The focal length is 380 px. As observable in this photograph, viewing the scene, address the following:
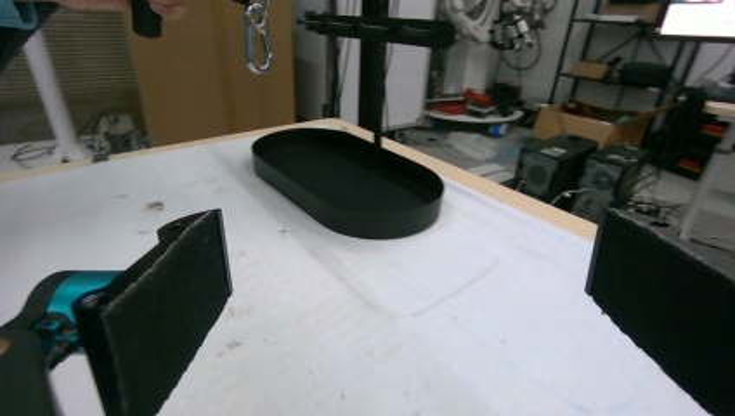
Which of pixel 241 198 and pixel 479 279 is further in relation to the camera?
pixel 241 198

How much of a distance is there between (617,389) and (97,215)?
481 mm

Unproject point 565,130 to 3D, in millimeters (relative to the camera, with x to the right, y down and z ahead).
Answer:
(1329, -511, 2507)

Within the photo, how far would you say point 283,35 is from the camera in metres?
2.00

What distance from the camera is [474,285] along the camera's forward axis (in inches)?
12.50

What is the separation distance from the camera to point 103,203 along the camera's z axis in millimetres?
417

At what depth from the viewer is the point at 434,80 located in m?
3.25

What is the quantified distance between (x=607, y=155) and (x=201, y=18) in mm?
1892

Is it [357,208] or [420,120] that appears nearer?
[357,208]

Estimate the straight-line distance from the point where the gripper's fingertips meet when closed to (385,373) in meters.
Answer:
0.16

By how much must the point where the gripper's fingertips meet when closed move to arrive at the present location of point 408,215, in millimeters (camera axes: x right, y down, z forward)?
(31, 2, 256)

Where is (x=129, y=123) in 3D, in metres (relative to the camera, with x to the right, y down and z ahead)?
(-1.494, -0.524, 2.350)

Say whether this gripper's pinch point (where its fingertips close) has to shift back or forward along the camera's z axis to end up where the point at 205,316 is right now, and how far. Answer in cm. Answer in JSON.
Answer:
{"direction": "back", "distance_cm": 3.4}

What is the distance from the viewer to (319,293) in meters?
0.30

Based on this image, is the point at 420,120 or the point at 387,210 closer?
the point at 387,210

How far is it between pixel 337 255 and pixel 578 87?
3.36 m

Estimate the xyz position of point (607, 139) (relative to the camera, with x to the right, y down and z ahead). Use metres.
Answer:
(1.441, -0.406, 2.244)

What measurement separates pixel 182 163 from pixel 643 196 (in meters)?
2.32

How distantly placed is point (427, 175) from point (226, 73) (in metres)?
1.73

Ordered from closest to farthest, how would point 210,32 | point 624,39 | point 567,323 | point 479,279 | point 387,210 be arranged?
point 567,323, point 479,279, point 387,210, point 210,32, point 624,39

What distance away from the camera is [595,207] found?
1587 mm

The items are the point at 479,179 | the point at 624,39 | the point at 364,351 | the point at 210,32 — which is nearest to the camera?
the point at 364,351

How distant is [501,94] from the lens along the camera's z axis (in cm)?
330.5

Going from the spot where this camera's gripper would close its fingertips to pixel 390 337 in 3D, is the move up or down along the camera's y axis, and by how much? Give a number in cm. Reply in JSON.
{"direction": "down", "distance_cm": 8.5}

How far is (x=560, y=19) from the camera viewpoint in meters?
3.01

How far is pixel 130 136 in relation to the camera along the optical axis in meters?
2.30

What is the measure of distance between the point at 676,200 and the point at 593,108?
96.4 centimetres
